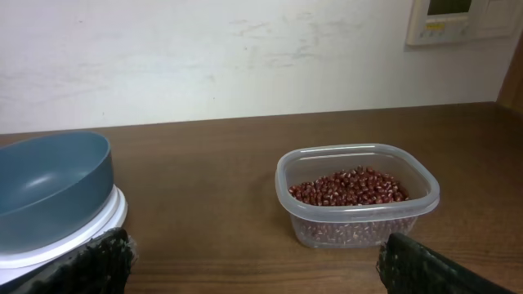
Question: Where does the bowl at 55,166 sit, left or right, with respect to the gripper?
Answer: left

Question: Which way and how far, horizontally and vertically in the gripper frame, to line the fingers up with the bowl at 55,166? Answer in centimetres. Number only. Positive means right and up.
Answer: [-27.9, -10.1]

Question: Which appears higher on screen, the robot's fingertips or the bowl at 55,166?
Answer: the bowl at 55,166

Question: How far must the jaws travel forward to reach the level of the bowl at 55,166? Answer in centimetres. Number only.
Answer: 24.0

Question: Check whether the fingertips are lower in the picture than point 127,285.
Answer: no

